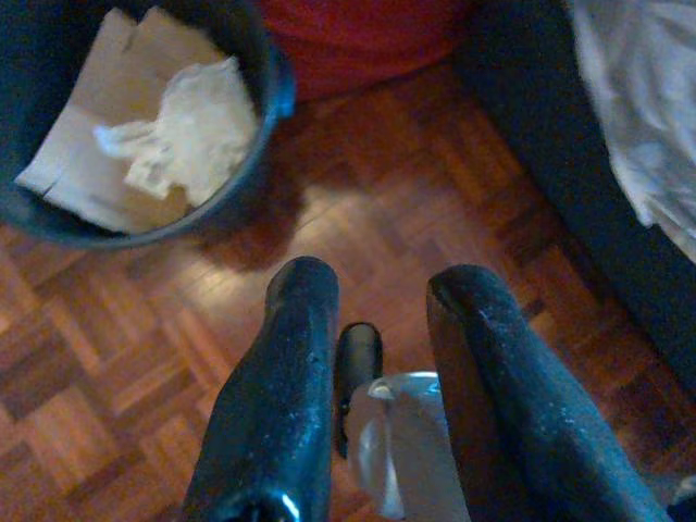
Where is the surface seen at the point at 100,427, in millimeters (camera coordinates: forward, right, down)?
(652, -364, 247)

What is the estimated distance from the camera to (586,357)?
26.97 inches

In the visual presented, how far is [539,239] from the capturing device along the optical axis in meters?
0.693

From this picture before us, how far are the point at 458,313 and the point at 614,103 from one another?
47.3 centimetres

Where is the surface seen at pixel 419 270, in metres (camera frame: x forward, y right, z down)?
(0.682, 0.112, 0.014)

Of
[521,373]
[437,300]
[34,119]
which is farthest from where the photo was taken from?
[34,119]

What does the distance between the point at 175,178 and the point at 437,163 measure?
0.392m

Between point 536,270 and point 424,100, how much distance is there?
0.324m

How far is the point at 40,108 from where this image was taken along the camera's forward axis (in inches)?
19.37

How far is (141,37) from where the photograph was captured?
1.595 feet

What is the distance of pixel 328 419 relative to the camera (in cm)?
6.2

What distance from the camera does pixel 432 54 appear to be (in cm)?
64.3

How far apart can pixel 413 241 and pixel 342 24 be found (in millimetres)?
320

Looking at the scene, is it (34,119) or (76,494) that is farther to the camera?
(76,494)

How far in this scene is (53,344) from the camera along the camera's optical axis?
659 millimetres

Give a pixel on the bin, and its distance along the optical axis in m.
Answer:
(262, 97), 0.433 m

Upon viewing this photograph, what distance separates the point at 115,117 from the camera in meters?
0.521

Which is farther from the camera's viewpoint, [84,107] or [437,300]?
[84,107]
